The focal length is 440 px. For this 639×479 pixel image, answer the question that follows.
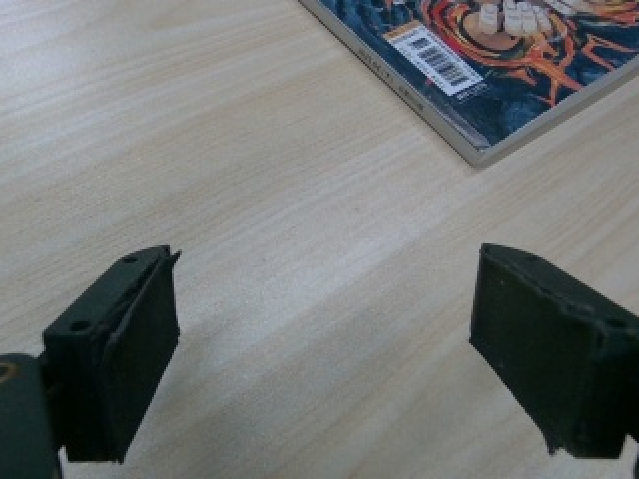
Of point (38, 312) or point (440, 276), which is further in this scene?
point (440, 276)

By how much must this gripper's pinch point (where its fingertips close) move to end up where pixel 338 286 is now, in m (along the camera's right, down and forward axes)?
(0.003, 0.007, 0.017)

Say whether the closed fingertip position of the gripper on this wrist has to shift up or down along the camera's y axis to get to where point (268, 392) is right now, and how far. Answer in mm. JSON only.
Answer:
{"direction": "down", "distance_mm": 33}

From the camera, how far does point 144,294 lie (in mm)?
76

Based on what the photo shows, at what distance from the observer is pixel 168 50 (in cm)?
16.9

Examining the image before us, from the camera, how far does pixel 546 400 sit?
7.4 cm

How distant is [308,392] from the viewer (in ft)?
0.378

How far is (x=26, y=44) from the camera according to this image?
0.159 metres

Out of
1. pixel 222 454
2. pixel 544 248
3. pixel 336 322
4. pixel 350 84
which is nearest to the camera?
pixel 222 454

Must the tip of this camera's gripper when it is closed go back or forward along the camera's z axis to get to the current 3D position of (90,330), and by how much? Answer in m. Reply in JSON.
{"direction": "back", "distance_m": 0.053}

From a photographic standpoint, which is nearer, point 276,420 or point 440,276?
point 276,420

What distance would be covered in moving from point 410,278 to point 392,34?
0.105 meters

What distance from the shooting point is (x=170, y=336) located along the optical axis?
0.094 metres

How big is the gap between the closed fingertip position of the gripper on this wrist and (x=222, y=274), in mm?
34

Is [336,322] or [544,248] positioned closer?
[336,322]

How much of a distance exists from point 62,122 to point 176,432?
0.364 ft

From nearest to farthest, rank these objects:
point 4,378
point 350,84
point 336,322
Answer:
1. point 4,378
2. point 336,322
3. point 350,84

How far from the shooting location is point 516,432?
0.118 m

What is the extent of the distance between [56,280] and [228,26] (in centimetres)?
12.4

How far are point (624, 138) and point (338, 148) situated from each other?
11.7 cm

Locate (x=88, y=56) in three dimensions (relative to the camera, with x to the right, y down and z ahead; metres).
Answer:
(-0.089, -0.071, 0.161)

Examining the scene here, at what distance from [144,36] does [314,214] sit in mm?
105

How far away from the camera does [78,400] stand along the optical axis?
0.062 meters

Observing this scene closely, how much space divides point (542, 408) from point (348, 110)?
12.3 centimetres

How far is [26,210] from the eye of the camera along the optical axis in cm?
12.7

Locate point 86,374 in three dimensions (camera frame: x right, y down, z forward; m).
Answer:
(-0.034, 0.020, 0.061)

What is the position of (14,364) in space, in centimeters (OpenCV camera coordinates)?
(-4.5, 1.8, 6.1)
